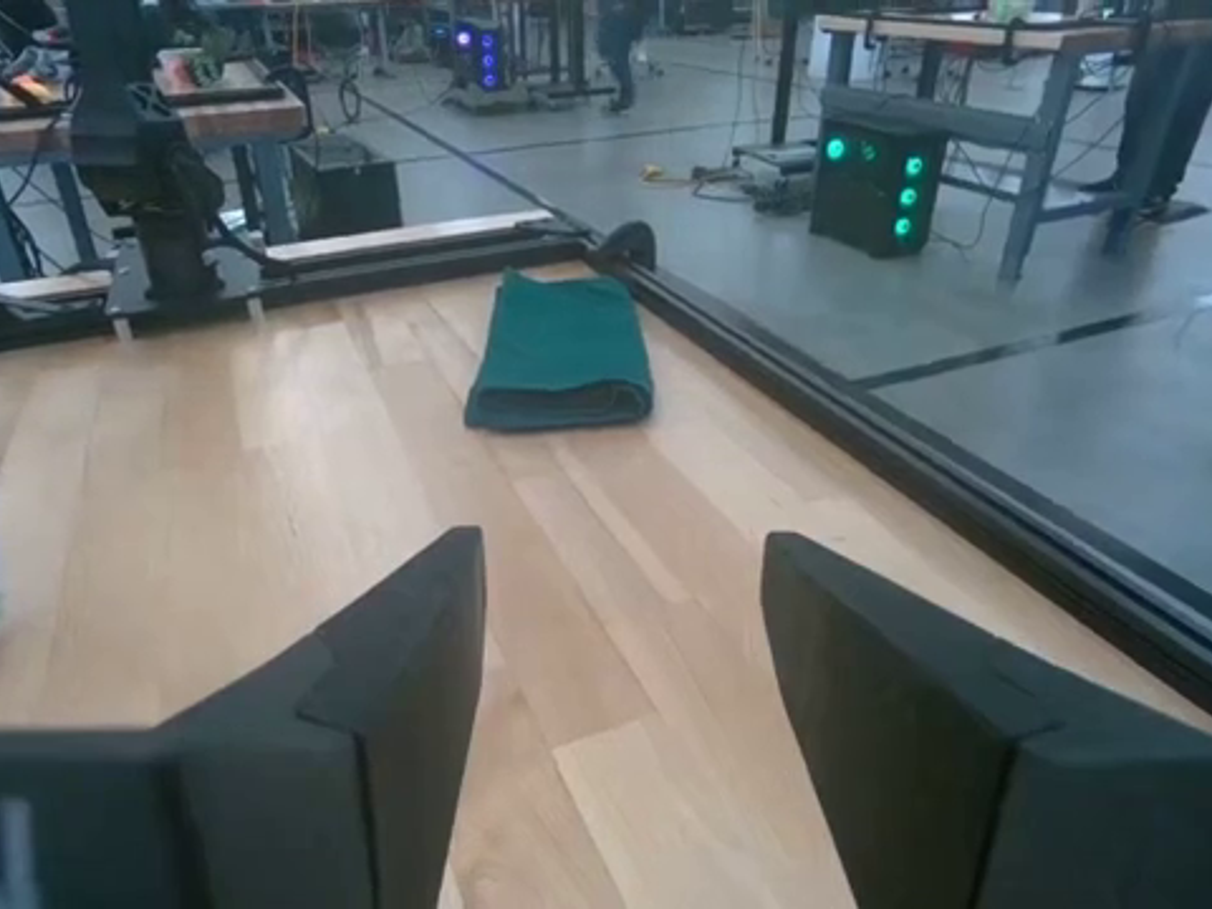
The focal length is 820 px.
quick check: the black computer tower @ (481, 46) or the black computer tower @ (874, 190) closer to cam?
The black computer tower @ (874, 190)
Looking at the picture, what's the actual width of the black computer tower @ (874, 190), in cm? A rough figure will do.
47 centimetres
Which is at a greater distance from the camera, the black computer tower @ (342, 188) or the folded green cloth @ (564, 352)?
The black computer tower
